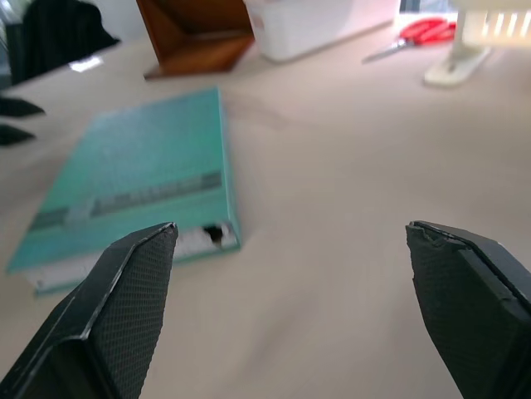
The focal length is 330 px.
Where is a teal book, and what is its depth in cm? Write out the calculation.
Position in the image: (133, 174)
Opposite edges: (36, 213), (229, 167)
Span in pixels = √((229 − 36)² + (213 − 167)²) = 198 px
Physical span ≈ 15.3 cm
Distance = focal length × physical span ÷ span in pixels = 330 × 15.3 ÷ 198 = 25.5 cm
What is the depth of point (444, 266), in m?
0.078
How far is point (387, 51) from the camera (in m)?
0.406
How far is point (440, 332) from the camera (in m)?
0.080
